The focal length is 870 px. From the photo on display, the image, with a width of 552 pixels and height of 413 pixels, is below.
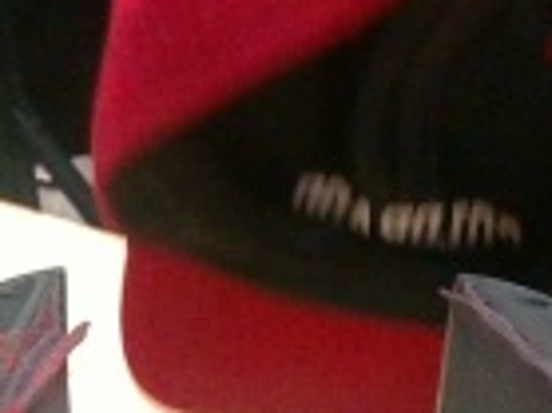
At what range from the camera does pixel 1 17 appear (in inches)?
59.51

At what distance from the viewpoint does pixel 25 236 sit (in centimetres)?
61.5

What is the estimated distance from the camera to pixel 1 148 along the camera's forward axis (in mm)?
1612

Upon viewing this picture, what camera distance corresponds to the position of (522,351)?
0.092 meters

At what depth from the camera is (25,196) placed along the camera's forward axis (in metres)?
1.685

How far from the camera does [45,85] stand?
1622 mm

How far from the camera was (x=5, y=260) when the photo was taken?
585 mm

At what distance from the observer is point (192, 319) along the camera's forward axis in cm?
25.0
